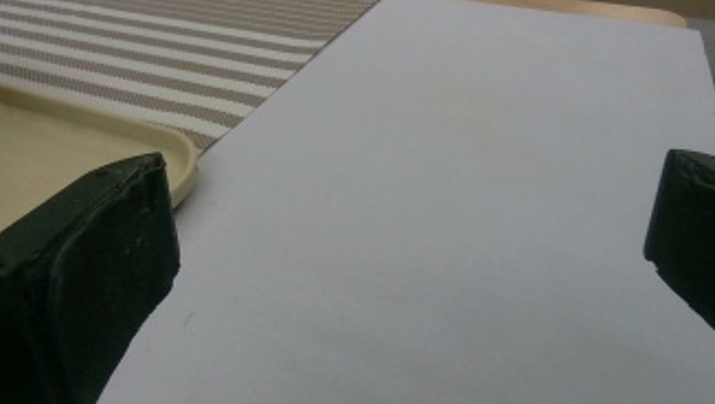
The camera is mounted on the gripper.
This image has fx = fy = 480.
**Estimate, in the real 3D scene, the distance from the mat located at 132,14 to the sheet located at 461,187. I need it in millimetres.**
321 mm

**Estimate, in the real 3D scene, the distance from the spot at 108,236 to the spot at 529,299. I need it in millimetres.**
137 mm

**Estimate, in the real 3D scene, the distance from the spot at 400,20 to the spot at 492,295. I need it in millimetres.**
255 mm

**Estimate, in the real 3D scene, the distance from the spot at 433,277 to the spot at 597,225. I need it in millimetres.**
73 mm

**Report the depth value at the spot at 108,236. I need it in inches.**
3 in

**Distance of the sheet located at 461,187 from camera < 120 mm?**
nope

